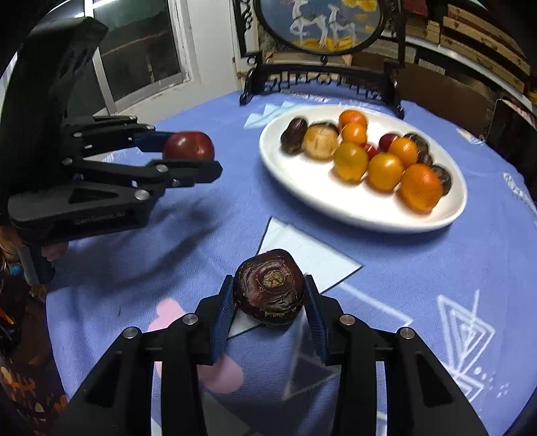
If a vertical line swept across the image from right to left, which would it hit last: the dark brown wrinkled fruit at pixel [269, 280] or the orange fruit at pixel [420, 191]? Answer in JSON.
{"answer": "the dark brown wrinkled fruit"}
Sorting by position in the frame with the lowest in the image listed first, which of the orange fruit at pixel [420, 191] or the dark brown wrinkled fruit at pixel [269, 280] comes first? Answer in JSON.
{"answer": "the dark brown wrinkled fruit"}
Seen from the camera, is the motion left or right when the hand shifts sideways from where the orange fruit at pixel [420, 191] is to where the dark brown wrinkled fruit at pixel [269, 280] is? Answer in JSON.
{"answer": "left"}
